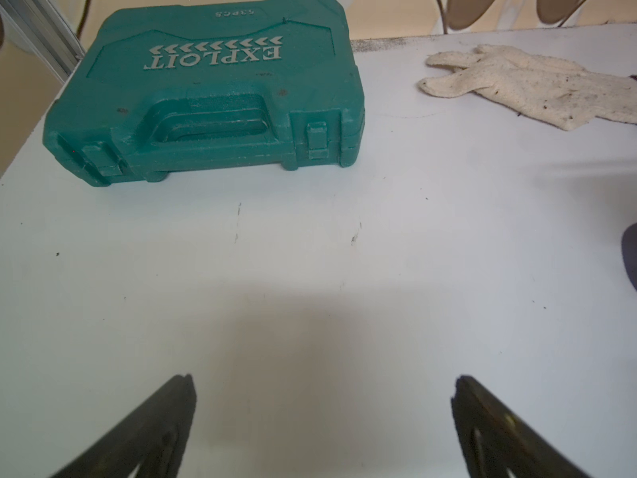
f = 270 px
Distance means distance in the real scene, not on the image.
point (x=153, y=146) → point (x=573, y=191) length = 35 cm.
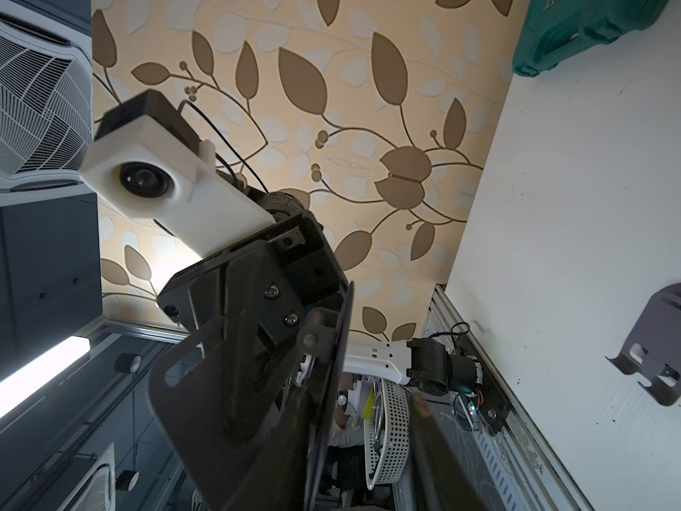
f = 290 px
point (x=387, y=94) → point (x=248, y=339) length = 71 cm.
